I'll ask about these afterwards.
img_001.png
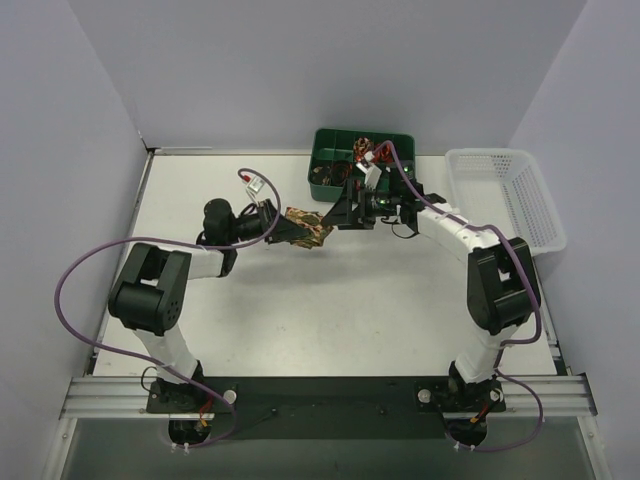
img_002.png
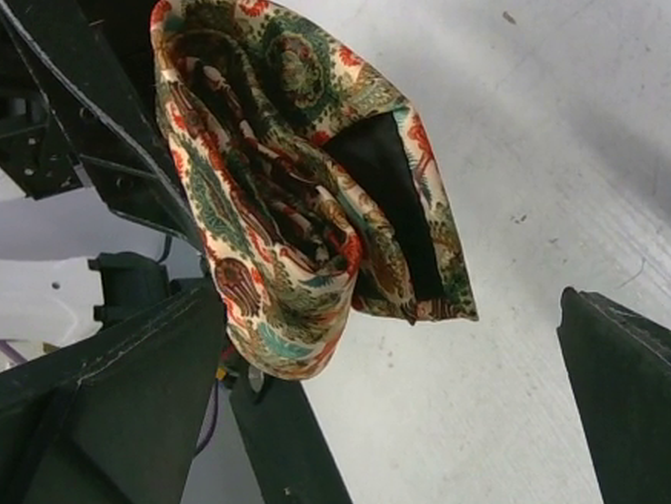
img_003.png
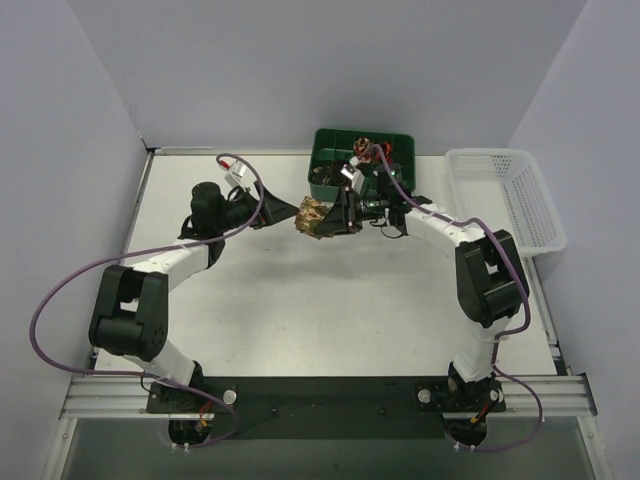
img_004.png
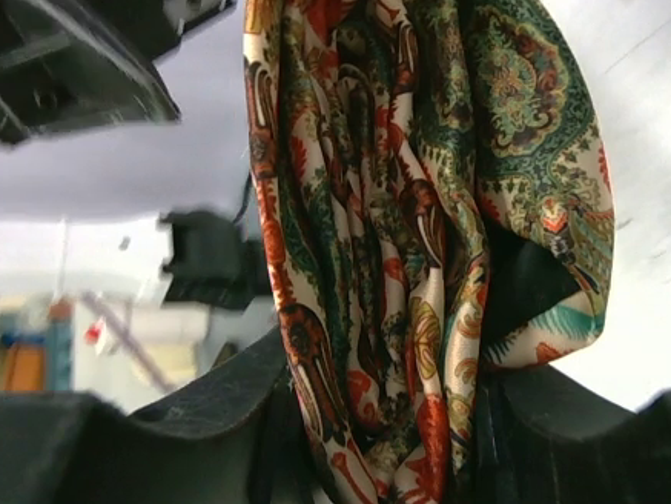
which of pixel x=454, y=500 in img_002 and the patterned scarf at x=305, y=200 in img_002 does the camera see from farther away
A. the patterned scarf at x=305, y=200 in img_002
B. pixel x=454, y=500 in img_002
B. pixel x=454, y=500 in img_002
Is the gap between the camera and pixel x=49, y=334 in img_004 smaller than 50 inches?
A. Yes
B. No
B. No
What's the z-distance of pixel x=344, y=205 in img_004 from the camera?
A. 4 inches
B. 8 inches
A. 4 inches
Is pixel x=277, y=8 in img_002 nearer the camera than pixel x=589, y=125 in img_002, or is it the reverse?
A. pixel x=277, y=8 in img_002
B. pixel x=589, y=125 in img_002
A. pixel x=277, y=8 in img_002
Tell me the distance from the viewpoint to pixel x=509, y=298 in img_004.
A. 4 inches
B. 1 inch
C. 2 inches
A. 4 inches
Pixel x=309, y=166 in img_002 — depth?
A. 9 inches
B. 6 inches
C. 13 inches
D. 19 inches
B. 6 inches
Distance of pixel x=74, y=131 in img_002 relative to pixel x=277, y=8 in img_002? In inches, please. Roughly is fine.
4 inches
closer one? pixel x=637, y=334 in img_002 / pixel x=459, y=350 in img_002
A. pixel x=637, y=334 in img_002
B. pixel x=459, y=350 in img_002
A. pixel x=637, y=334 in img_002
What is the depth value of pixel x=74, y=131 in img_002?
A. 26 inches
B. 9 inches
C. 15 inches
B. 9 inches
